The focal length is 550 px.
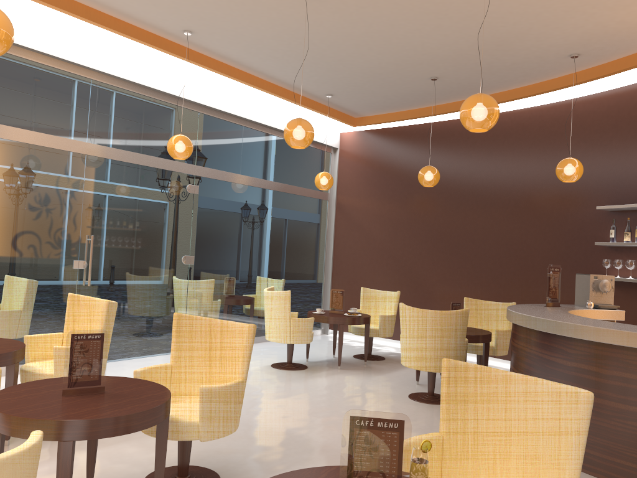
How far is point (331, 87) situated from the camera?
8293mm

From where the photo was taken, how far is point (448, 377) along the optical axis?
261cm

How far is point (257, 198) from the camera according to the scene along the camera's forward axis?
29.0 ft

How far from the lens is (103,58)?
21.5ft

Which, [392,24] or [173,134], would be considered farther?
[173,134]

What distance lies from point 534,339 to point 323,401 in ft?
7.33

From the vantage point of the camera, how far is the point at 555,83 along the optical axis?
732 cm

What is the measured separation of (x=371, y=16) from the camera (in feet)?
19.0

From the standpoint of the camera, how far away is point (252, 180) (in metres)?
8.72

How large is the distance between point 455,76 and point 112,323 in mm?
5477

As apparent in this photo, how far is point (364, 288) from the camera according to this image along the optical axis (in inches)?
337

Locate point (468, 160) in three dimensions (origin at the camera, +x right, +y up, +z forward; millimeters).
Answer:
(2377, 1245, 8730)

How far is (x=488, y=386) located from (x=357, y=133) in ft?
26.4

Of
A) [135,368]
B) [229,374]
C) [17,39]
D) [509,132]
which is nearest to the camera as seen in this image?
[229,374]

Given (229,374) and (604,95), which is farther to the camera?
(604,95)

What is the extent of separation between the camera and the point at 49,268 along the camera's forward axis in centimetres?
621

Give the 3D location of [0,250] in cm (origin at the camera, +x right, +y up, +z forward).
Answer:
(-334, -12, 580)

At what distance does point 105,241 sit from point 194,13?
2883mm

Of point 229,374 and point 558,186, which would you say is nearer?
point 229,374

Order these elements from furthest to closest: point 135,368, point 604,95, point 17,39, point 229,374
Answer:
1. point 604,95
2. point 135,368
3. point 17,39
4. point 229,374

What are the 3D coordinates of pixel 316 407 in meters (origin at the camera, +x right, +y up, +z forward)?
(-0.02, -1.63, 5.35)

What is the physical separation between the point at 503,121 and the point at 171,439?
6.95 metres

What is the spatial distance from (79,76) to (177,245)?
8.04ft
